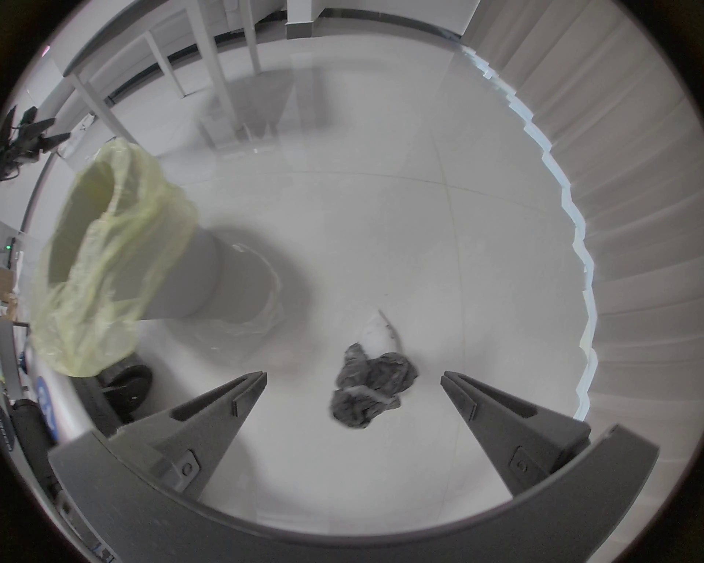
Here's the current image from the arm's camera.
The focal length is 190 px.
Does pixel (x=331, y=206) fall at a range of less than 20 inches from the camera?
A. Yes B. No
A
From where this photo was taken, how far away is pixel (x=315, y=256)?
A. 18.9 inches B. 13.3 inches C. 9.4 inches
B
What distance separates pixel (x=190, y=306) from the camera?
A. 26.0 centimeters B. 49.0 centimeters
A
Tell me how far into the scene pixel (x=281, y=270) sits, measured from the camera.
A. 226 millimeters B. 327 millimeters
B
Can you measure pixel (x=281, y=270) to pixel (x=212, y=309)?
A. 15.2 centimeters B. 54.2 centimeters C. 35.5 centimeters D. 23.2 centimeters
A
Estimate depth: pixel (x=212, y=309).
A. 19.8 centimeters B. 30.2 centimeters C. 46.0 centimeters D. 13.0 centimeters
B
